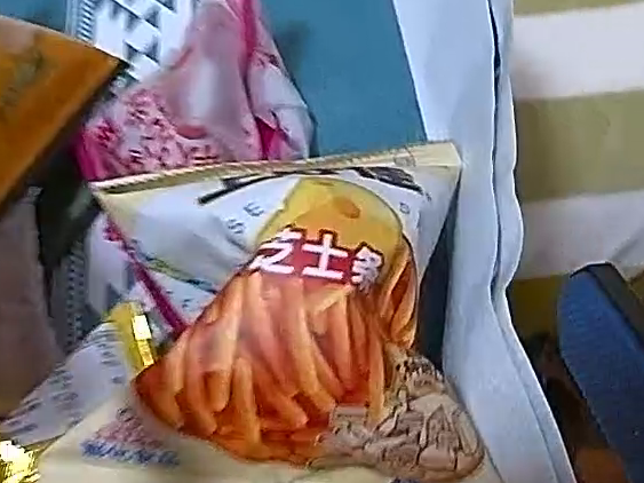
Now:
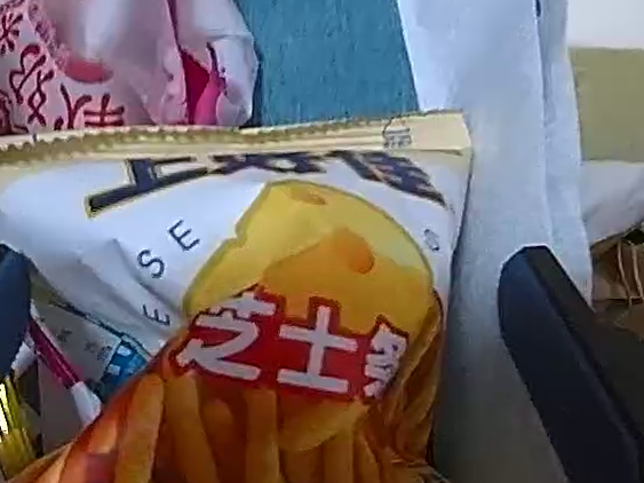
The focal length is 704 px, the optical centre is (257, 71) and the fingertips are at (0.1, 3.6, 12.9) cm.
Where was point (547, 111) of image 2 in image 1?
[496, 129]
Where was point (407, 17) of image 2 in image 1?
[417, 78]
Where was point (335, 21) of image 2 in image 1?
[366, 86]
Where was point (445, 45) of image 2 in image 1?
[442, 94]
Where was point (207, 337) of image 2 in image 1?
[264, 253]
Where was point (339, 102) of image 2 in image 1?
[368, 142]
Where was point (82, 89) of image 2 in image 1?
[191, 143]
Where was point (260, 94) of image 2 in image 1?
[314, 143]
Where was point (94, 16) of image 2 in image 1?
[195, 98]
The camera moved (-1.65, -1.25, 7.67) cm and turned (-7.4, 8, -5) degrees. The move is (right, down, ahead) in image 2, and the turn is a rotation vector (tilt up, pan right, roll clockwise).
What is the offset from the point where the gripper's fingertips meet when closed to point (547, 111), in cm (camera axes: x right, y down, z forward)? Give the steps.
In image 1: (496, 129)
Lens distortion: noticeable, but triangulation still works here
With the camera's turn undone = (496, 129) rotated by (7.4, -8, 5) degrees = (388, 53)
Parallax in x = 388 - 547 = -159 px
Pixels from centre = 388 - 257 = 131 px
Depth = (focal length * move right - pixels from centre * move ahead) / parallax = (704 * (-1.65) - 131 * 7.67) / (-159) = (-1161.6 - 1004.77) / (-159) = -2166.37 / (-159) = 13.6 cm
Right of the camera ≈ 6.0 cm
Down from the camera ≈ 0.8 cm
Offset = (right, down, depth) - fingertips = (6.0, 0.8, 13.6) - (0.1, 3.6, 12.9) = (5.9, -2.8, 0.7) cm
Between the fingers? no
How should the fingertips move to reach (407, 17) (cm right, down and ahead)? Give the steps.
In image 1: (417, 78)
Lens distortion: small
With the camera's turn undone = (417, 78) rotated by (7.4, -8, 5) degrees = (320, -3)
Parallax in x = 320 - 407 = -87 px
Pixels from centre = 320 - 257 = 63 px
Depth = (focal length * move right - pixels from centre * move ahead) / parallax = (704 * (-1.65) - 63 * 7.67) / (-87) = (-1161.6 - 483.21) / (-87) = -1644.81 / (-87) = 18.9 cm
Right of the camera = (x - centre x) * depth / focal length = (407 - 257) * 18.9 / 704 = 4.0 cm
Down from the camera = (y - centre y) * depth / focal length = (17 - 71) * 18.9 / 704 = -1.4 cm
Offset = (right, down, depth) - fingertips = (4.0, -1.4, 18.9) - (0.1, 3.6, 12.9) = (3.9, -5.0, 6.0) cm
Between the fingers? no
